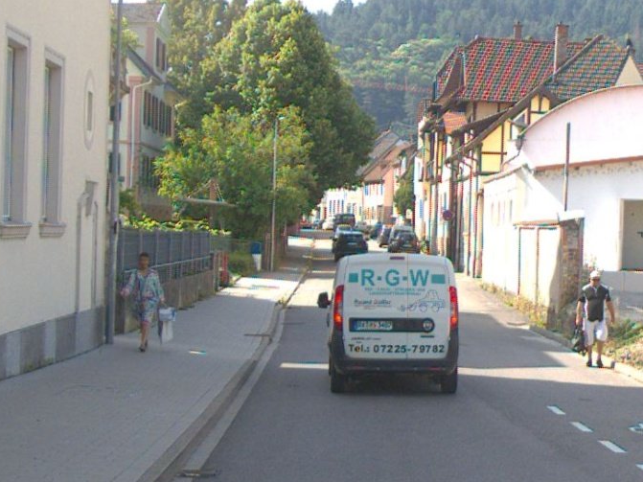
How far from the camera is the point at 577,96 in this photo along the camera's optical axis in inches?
2333

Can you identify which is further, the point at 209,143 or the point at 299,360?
the point at 209,143

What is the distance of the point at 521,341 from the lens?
34.0 meters

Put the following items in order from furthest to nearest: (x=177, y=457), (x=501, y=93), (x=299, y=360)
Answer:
(x=501, y=93) → (x=299, y=360) → (x=177, y=457)

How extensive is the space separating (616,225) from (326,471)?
113 ft

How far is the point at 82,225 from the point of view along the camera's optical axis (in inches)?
964

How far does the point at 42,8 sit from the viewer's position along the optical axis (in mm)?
21241

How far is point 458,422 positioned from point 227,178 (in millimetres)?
51391

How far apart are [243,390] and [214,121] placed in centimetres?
5688

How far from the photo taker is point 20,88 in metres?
20.5

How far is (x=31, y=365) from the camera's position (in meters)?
20.8

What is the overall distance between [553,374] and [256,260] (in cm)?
4153

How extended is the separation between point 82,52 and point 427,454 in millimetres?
12100

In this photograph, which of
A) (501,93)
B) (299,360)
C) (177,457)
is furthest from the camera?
(501,93)

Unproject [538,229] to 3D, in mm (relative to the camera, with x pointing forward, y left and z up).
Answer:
(41371, -5830, 307)

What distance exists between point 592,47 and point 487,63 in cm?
561

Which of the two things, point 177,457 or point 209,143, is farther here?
point 209,143

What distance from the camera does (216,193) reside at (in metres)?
68.7

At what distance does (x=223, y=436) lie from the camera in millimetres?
15611

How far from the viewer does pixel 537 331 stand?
1484 inches

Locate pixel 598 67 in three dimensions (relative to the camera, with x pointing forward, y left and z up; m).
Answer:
(71.46, -12.88, 7.70)

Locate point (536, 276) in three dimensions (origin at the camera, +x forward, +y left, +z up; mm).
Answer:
(41326, -5778, -905)
